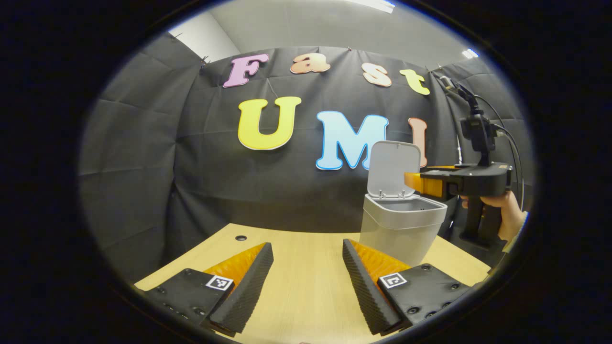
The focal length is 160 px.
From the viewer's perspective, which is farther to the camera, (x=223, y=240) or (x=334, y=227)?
(x=334, y=227)

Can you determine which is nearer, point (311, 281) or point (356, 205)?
point (311, 281)

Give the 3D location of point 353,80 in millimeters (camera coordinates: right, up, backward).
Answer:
(279, 636, -697)

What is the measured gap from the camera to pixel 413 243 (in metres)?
0.30

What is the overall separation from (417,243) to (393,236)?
0.10 metres

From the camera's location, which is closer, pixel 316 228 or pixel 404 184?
pixel 404 184

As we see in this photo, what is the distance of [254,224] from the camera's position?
0.81 m

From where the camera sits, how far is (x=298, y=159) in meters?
0.75

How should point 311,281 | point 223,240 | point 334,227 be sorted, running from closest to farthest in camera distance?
point 311,281 < point 223,240 < point 334,227

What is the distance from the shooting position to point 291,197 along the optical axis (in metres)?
0.77

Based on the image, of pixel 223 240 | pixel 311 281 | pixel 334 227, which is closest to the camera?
pixel 311 281

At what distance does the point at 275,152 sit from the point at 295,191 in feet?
0.80

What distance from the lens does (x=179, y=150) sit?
2.581 ft

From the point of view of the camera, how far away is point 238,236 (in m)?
0.68

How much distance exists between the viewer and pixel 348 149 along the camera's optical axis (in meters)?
0.73

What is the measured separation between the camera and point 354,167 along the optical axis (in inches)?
29.09

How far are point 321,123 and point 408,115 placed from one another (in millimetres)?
551

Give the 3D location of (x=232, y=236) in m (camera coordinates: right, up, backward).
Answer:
(-0.378, -0.352, -0.667)

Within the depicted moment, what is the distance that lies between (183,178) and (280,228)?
77.1 cm

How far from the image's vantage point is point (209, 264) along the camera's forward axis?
1.295 feet

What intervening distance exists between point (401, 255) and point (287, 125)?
30.79 inches

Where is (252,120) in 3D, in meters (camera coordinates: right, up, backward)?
(-0.290, 0.342, -0.741)

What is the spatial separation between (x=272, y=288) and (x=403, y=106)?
3.851ft
